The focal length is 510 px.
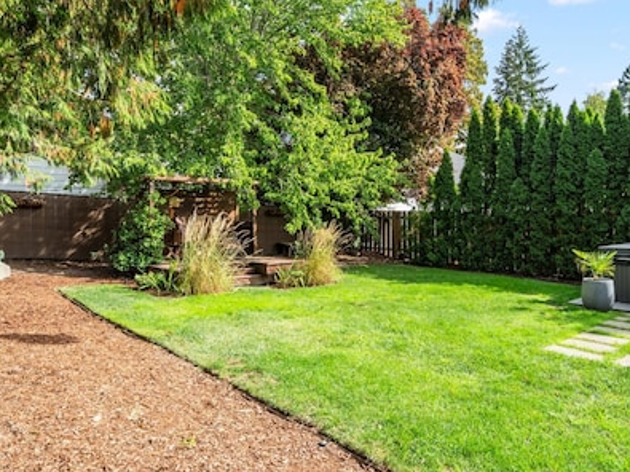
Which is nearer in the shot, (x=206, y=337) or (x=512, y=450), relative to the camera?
(x=512, y=450)

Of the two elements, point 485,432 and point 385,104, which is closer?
point 485,432

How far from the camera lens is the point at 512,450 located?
2463 millimetres

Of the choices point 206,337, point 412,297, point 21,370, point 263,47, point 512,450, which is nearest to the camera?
point 512,450

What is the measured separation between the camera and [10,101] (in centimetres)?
422

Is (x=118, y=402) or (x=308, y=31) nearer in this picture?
(x=118, y=402)

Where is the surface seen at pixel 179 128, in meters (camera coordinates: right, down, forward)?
(-2.47, -1.99, 9.33)

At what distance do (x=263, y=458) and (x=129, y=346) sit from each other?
2.42 meters

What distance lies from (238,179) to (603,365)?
22.0 ft

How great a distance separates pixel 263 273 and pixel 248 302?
2.13 m

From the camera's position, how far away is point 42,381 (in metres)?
3.58

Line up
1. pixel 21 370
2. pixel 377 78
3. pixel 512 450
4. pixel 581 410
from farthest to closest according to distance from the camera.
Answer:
pixel 377 78 > pixel 21 370 > pixel 581 410 > pixel 512 450

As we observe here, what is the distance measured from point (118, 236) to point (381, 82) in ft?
21.5

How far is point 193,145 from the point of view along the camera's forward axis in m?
9.29

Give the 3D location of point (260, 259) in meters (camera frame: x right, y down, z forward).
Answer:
(-0.96, 0.40, 9.14)

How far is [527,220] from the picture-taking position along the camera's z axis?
30.1 ft

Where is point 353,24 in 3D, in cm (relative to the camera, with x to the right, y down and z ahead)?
(79, -430, 1005)

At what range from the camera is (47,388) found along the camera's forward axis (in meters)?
3.45

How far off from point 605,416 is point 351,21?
9055mm

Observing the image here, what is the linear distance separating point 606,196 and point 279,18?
6.82 metres

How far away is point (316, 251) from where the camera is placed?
811cm

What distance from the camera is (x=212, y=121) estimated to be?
9274mm

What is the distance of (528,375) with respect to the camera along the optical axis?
11.7 ft
